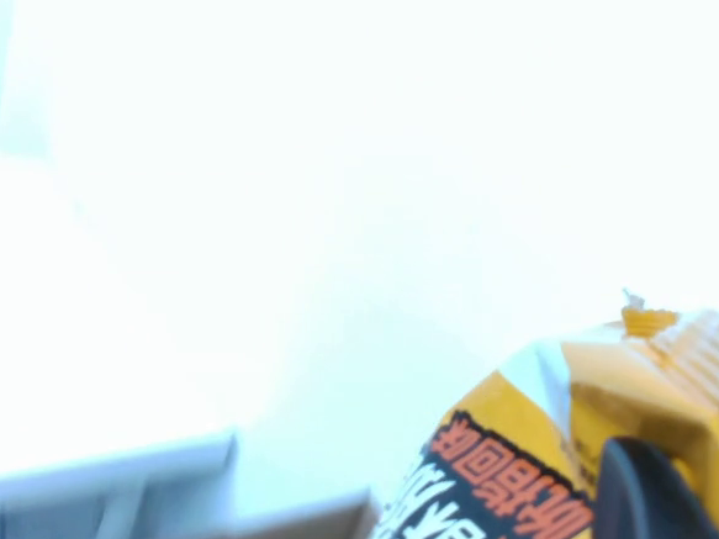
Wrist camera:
Depth reading at the spot at 0,439?
1. 117.3 in 2. 53.8 in 3. 24.7 in
3. 24.7 in

Could you estimate how far the spot at 382,205 is from the camera?
1. 22.6 in 2. 14.9 in
1. 22.6 in

Tell me the distance from the viewpoint to the spot at 33,476.
1. 41.0 in 2. 8.2 in 3. 23.9 in 4. 14.0 in
3. 23.9 in

